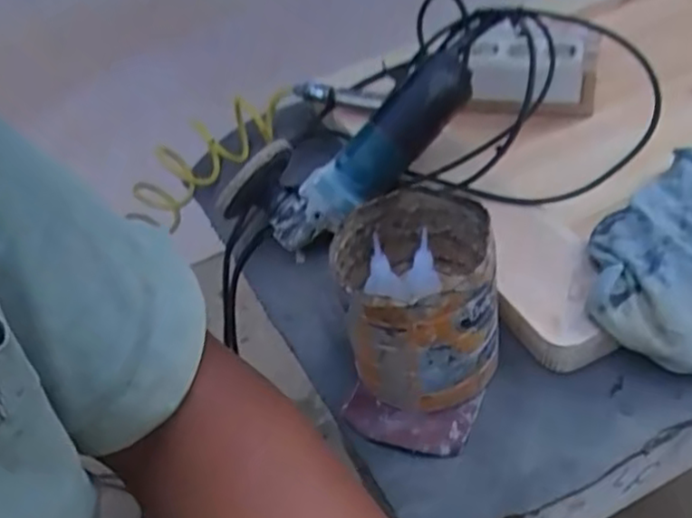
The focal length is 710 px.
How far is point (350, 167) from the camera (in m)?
0.67
